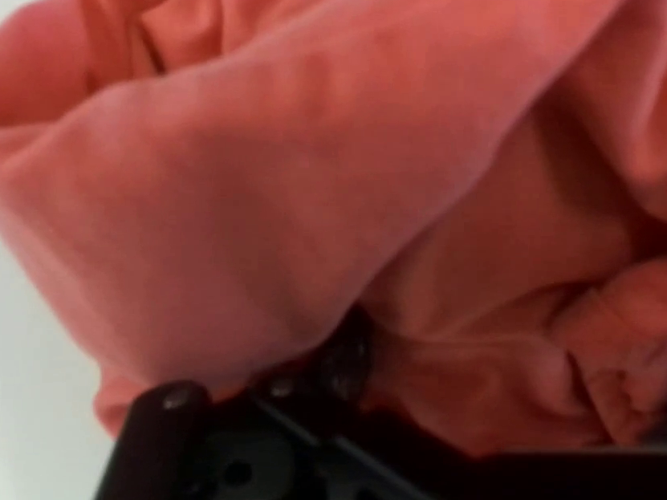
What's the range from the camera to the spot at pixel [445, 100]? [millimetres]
From the viewpoint of this photo, the spot at pixel [445, 100] is 95mm away.

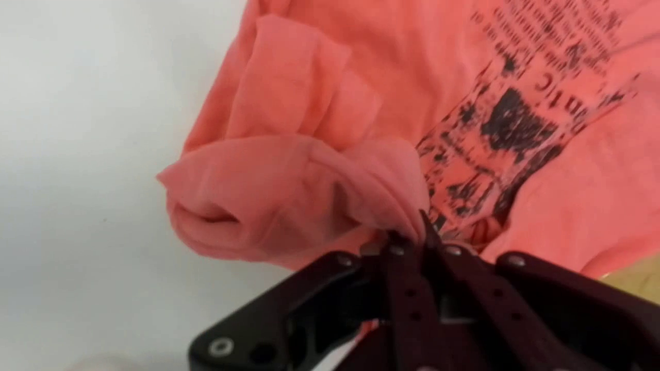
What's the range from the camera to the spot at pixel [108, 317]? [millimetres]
From the viewpoint of this photo, the spot at pixel [108, 317] is 256mm away.

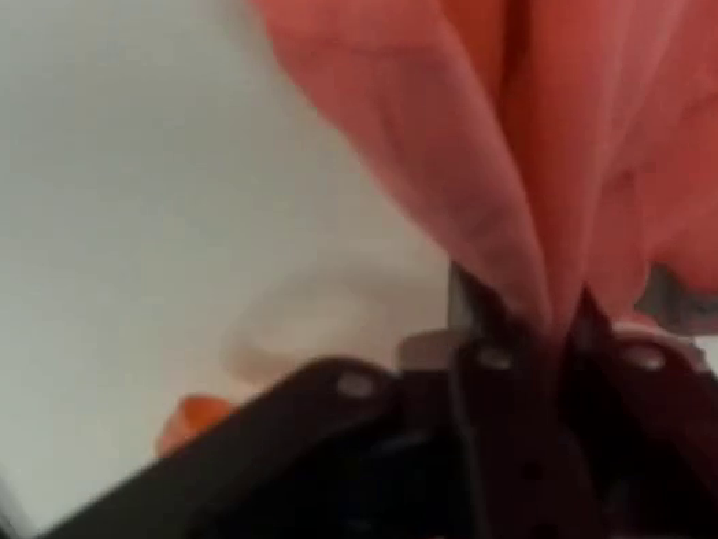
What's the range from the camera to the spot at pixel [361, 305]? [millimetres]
From the viewpoint of this photo, the spot at pixel [361, 305] is 242mm away.

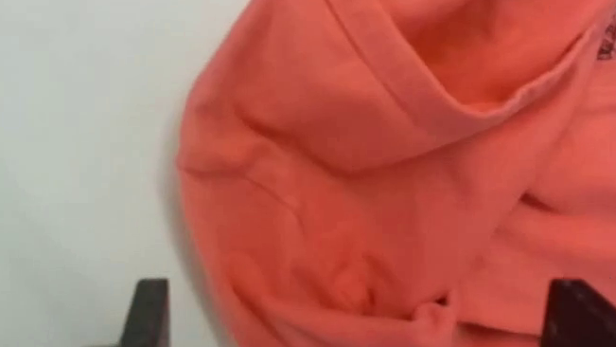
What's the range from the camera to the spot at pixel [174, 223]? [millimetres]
From the viewpoint of this photo, the spot at pixel [174, 223] is 257mm away.

